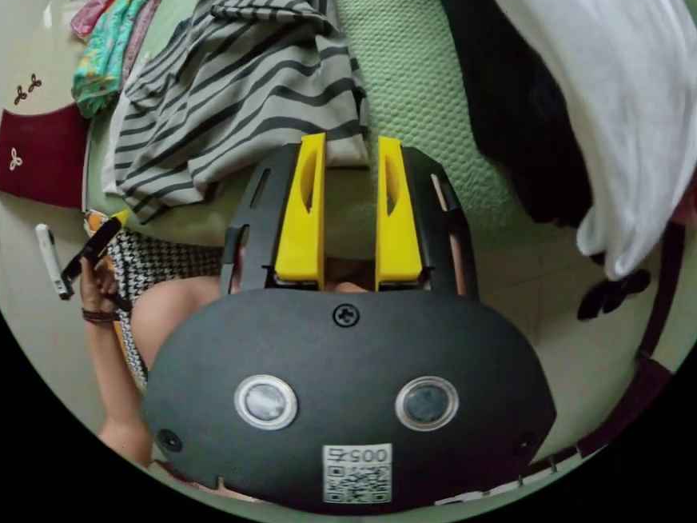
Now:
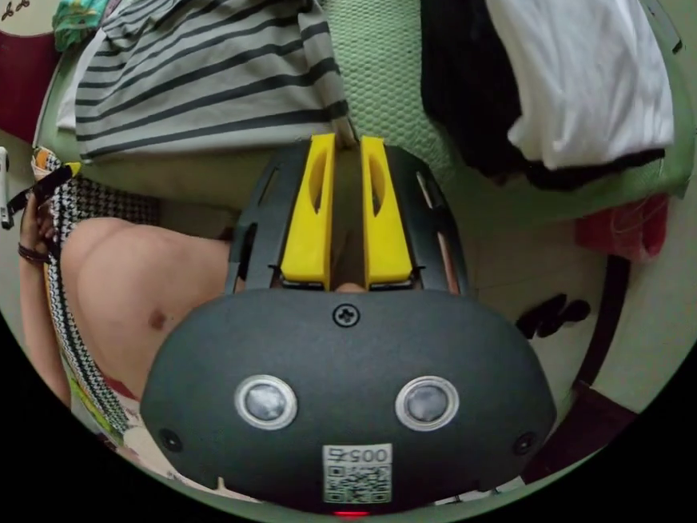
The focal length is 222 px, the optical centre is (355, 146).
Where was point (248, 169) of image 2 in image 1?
hidden
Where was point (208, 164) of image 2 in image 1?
hidden
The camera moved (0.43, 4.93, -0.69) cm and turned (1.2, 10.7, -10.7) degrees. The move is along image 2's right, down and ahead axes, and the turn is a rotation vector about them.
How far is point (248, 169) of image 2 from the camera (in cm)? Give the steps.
Same point in image 1: hidden, so can't triangulate
Estimated depth ≈ 19.2 cm
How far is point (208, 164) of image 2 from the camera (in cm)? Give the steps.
Same point in image 1: hidden, so can't triangulate
Estimated depth ≈ 20.1 cm
